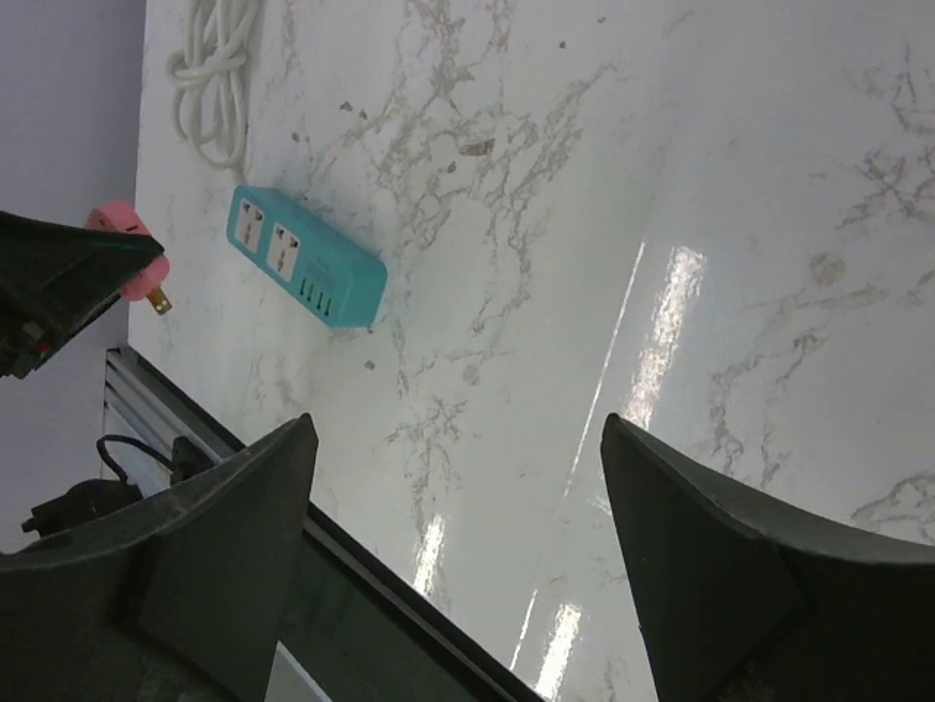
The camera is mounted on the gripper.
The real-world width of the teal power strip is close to 5.6 centimeters.
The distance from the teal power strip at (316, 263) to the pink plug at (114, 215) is 12.5 centimeters.
